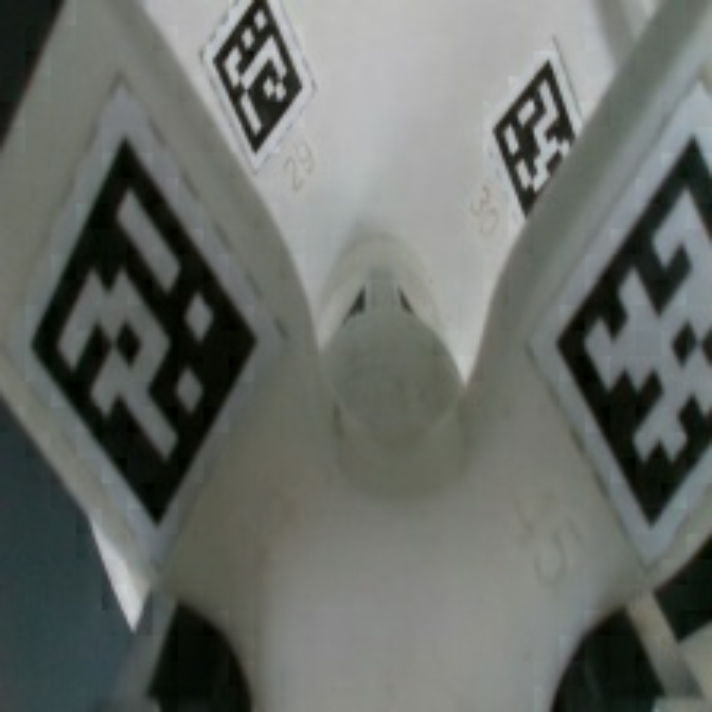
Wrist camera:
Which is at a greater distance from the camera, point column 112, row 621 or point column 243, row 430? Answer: point column 112, row 621
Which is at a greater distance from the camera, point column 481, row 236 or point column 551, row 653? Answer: point column 481, row 236
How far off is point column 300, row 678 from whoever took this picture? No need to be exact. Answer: approx. 3 inches
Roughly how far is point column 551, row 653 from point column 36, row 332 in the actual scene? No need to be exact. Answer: approx. 3 inches
